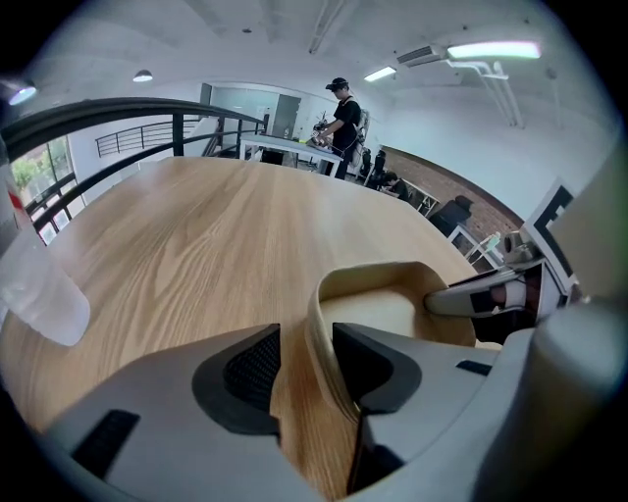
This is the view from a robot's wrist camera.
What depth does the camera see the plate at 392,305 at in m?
0.14

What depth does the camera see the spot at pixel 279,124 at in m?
4.38

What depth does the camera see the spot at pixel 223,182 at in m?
0.30

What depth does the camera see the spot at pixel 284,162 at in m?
3.65

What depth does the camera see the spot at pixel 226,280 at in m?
0.14

